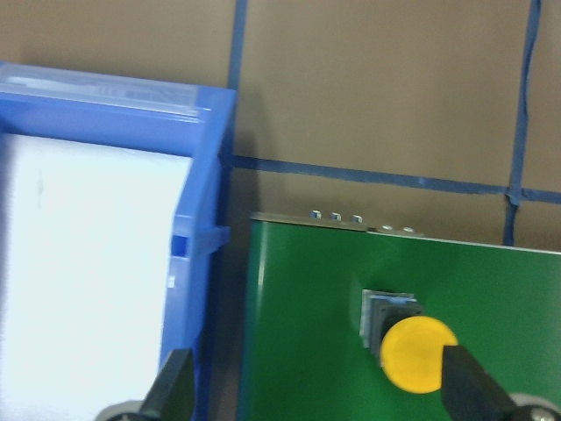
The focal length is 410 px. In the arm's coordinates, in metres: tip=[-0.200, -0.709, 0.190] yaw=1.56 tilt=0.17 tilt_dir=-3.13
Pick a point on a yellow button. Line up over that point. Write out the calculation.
Yellow button: pixel (414, 344)
Spot straight below the gripper: (304, 307)
Error right in the picture ≈ 0.057 m
Error up in the picture ≈ -0.011 m
Picture right, in the arm's axes = (cos(yaw), sin(yaw)) = (cos(1.56), sin(1.56)) = (0.011, 1.000)
Picture up, in the arm's axes = (-sin(yaw), cos(yaw)) = (-1.000, 0.011)
Move = error right * picture right + error up * picture up = 0.057 * (0.011, 1.000) + (-0.011) * (-1.000, 0.011) = (0.012, 0.057) m
New position = tip + move = (-0.200, -0.709) + (0.012, 0.057) = (-0.188, -0.652) m
Distance to move = sqrt(0.012^2 + 0.057^2) = 0.058 m
Lined up before moving (within 0.02 m)? 0.058 >= 0.02, so no
